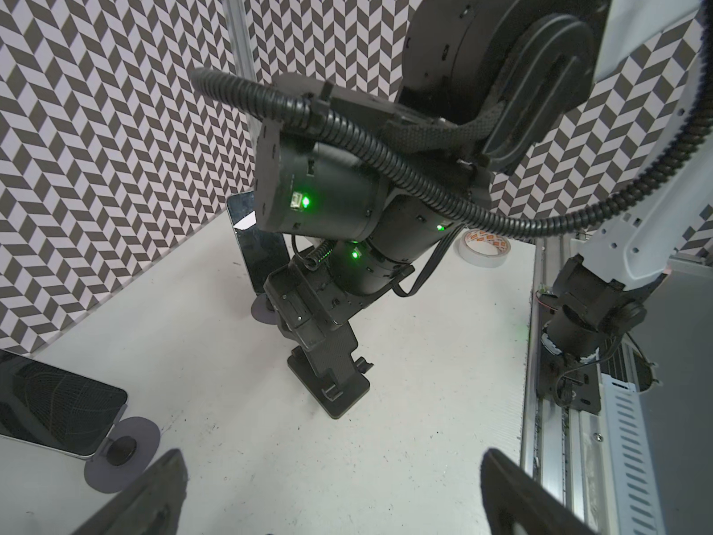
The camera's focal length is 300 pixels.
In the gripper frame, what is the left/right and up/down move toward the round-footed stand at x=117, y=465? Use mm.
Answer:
left by 256 millimeters / down by 252 millimeters
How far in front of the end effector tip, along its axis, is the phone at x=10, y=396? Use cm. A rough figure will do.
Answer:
17 centimeters
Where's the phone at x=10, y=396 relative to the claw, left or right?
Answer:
left
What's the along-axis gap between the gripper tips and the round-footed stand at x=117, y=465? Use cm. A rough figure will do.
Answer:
18 centimeters
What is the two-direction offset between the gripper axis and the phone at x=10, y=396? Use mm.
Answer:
left by 318 millimeters / down by 134 millimeters
